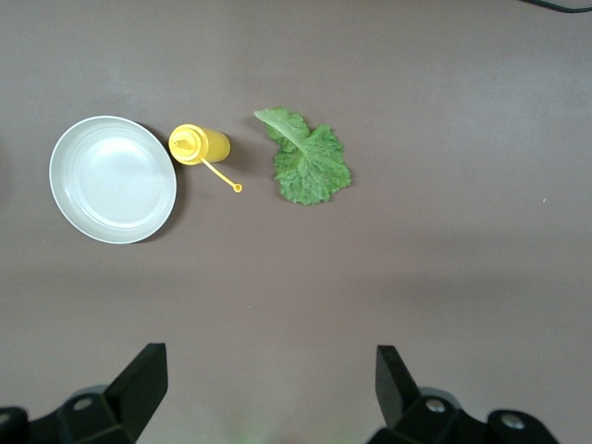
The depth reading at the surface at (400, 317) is 61.2 cm.
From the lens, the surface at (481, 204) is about 56.8 cm away.
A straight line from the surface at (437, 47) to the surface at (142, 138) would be 46.0 cm long.
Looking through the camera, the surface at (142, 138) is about 54.1 cm away.
